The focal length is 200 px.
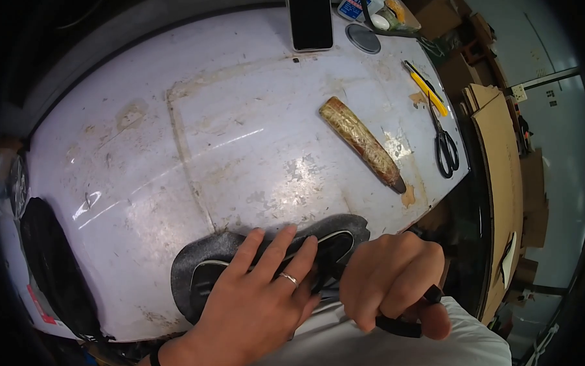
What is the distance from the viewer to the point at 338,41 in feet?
0.948

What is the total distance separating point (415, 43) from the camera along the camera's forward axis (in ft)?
1.170

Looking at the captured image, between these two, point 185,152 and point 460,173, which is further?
point 460,173

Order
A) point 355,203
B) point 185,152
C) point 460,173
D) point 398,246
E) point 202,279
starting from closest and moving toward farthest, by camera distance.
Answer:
point 398,246
point 202,279
point 185,152
point 355,203
point 460,173

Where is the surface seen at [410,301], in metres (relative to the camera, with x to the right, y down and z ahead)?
(0.080, 0.082, 0.101)

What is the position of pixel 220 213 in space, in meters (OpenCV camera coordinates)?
(-0.088, 0.038, 0.231)

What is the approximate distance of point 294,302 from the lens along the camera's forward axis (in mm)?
163

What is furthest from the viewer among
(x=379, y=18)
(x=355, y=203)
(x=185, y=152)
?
(x=379, y=18)

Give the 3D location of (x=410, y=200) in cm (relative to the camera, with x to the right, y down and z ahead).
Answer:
(20.6, 3.2, 30.6)

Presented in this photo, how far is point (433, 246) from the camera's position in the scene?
12.5cm

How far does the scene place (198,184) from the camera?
226 millimetres

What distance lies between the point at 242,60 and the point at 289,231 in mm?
245

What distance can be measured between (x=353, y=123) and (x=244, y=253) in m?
0.216

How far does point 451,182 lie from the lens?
35.0cm

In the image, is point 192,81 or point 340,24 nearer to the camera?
point 192,81

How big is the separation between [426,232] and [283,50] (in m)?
1.200

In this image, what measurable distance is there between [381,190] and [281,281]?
8.13 inches

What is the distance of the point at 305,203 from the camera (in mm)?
258

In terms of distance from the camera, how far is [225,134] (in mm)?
236

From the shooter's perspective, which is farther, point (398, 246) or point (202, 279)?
point (202, 279)

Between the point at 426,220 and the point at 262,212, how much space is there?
1048 mm

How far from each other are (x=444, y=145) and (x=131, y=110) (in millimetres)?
581

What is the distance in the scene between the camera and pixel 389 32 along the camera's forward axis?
322 millimetres
